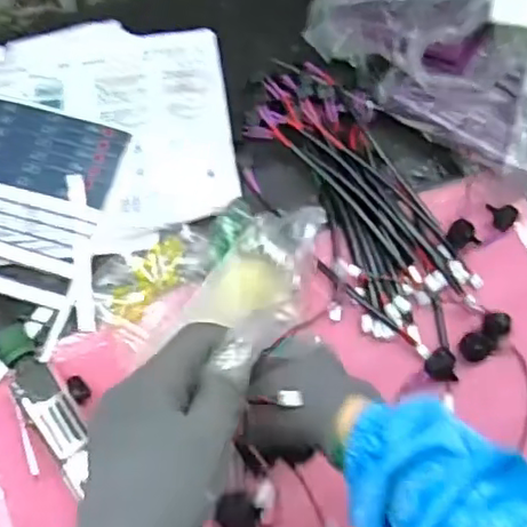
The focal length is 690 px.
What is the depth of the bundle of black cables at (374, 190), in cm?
65.4
